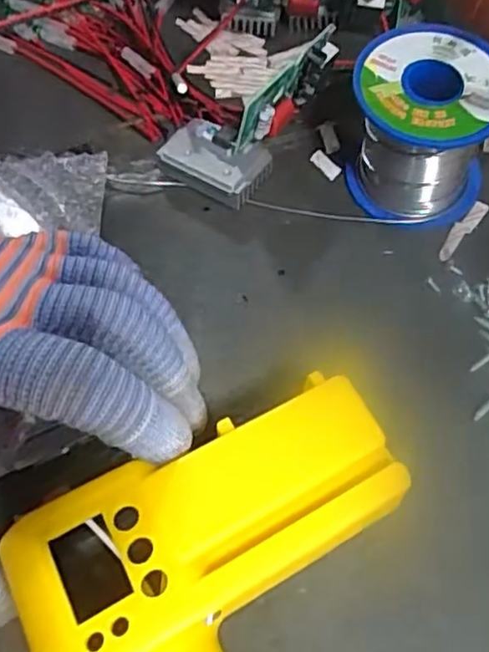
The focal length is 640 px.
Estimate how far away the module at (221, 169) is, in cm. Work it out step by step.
Endpoints: (170, 138), (261, 183)
True span ≈ 4.8 cm
Span in the image = √((261 − 170)² + (183 − 138)²) = 102 px
Depth = focal length × true span ÷ span in the image = 640 × 4.8 ÷ 102 = 30.1 cm
